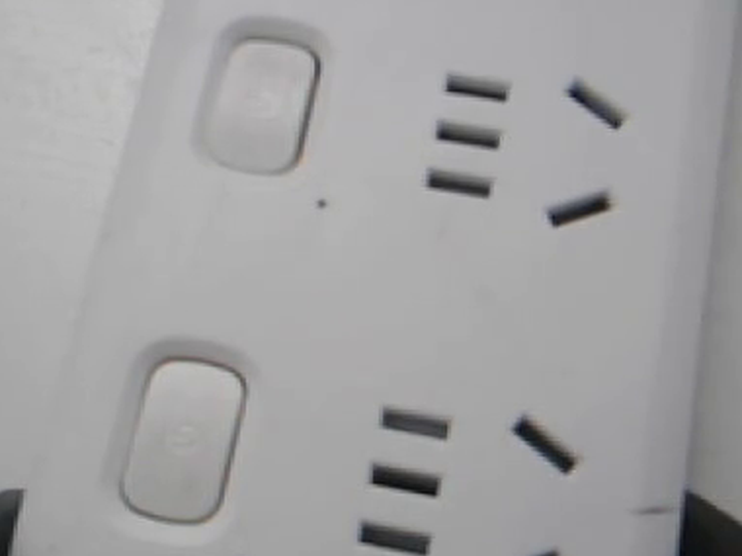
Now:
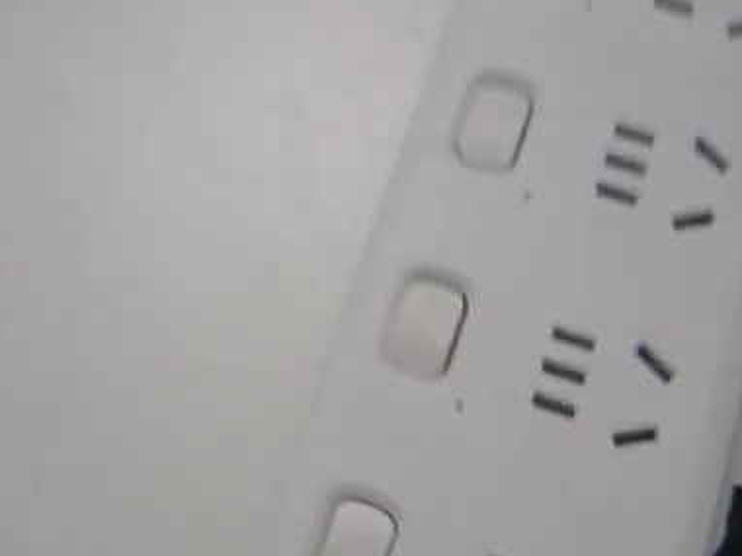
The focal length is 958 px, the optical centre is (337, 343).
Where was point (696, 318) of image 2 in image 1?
[642, 37]
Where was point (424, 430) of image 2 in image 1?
[273, 244]
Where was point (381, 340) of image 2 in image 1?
[198, 130]
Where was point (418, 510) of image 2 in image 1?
[276, 357]
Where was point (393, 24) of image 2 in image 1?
out of view
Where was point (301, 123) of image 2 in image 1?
out of view
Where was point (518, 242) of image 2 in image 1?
out of view
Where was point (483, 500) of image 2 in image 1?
[369, 329]
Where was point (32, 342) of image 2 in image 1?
out of view
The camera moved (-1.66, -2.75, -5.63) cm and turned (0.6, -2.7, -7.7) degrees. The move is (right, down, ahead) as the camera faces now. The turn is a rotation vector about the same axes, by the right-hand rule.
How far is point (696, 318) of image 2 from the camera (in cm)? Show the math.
Same point in image 1: (642, 37)
Lens distortion: small
Without the rotation = (642, 37) rotated by (-0.6, 2.7, 7.7) degrees = (730, 90)
Shift in y = 90 - 318 = -228 px
Pixels from centre = 90 - 343 = -253 px
Depth = (focal length * move down - pixels from centre * move ahead) / shift = (958 * (-2.75) - (-253) * (-5.63)) / (-228) = (-2634.5 - 1424.39) / (-228) = -4058.89 / (-228) = 17.8 cm
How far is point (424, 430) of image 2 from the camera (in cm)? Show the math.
Same point in image 1: (273, 244)
Lens distortion: small
Without the rotation = (273, 244) rotated by (-0.6, 2.7, 7.7) degrees = (331, 250)
Shift in y = 250 - 430 = -180 px
Pixels from centre = 250 - 343 = -93 px
Depth = (focal length * move down - pixels from centre * move ahead) / shift = (958 * (-2.75) - (-93) * (-5.63)) / (-180) = (-2634.5 - 523.59) / (-180) = -3158.09 / (-180) = 17.5 cm
